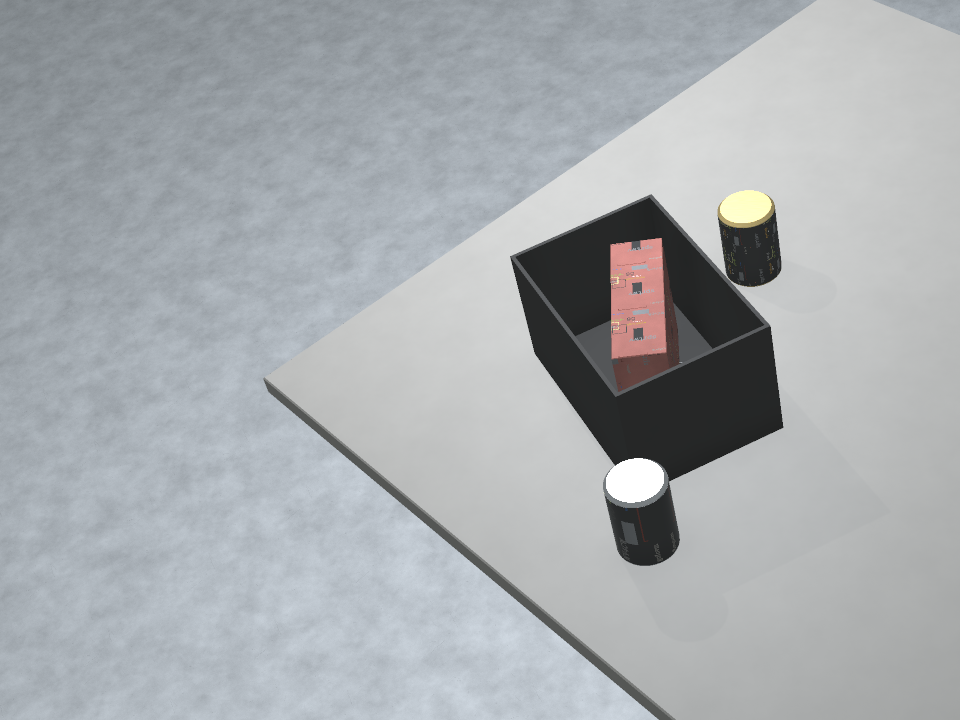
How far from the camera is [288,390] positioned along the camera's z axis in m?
2.361

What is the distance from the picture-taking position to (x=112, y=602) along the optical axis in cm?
328.5

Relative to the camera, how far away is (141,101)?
4533 mm

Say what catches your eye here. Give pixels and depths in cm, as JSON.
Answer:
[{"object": "can", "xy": [641, 511], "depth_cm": 194.8}]

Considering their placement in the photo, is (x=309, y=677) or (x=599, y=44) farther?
(x=599, y=44)

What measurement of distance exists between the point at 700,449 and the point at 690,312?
0.246 meters

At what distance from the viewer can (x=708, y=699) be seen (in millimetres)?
1869

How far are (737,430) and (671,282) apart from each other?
277mm

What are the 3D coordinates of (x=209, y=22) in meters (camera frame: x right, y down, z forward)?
(-0.731, -0.912, 4.751)

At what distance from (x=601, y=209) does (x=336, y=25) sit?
7.456 ft

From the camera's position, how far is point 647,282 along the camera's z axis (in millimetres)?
2120

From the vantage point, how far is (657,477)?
1963mm

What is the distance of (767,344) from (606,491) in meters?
0.260

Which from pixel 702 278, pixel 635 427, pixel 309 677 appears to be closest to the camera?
pixel 635 427

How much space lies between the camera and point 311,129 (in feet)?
14.044

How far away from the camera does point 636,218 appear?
2.239m

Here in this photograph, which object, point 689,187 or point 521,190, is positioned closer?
point 689,187

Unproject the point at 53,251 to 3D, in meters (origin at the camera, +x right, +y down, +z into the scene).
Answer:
(-1.003, -0.255, 4.134)
